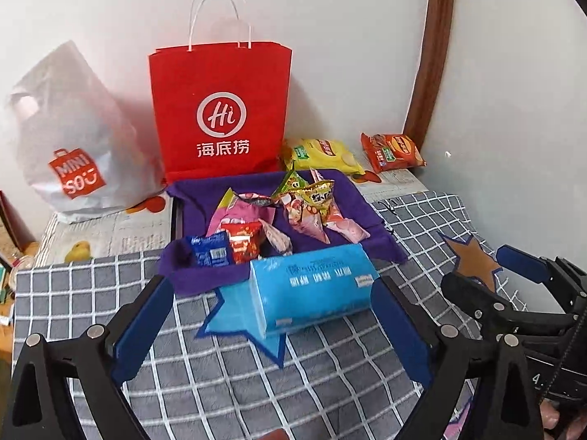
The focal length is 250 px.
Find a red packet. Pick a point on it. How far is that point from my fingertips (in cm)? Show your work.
Where the fingertips would meet: at (271, 273), depth: about 13.1 cm
Red packet: at (246, 244), depth: about 32.9 cm
Forward = object depth - fingertip depth = 32.9 - 13.1 = 19.8 cm
Right of the fingertips: about -3.3 cm
Down from the fingertips: about 1.5 cm
Straight-line distance = sqrt(forward^2 + right^2 + down^2) = sqrt(19.8^2 + (-3.3)^2 + 1.5^2) = 20.1 cm
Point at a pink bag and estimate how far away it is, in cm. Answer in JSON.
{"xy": [240, 214], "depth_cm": 35.9}
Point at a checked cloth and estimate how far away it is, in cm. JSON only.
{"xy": [318, 374], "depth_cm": 24.5}
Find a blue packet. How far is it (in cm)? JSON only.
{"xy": [209, 253], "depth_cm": 32.9}
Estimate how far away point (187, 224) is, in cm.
40.4
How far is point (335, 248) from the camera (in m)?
0.324
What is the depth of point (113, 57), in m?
0.367
